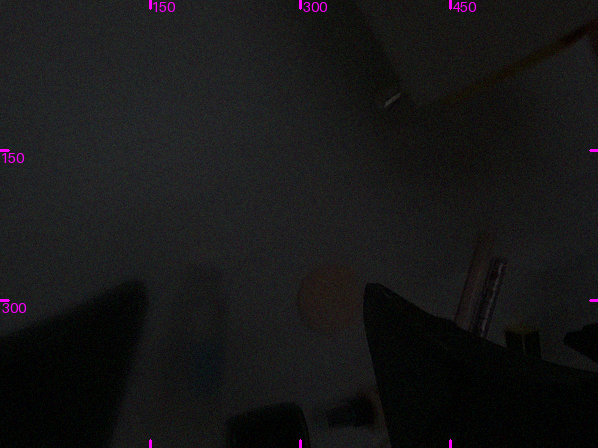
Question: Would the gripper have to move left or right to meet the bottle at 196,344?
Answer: Left

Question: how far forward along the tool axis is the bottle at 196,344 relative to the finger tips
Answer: ~41mm

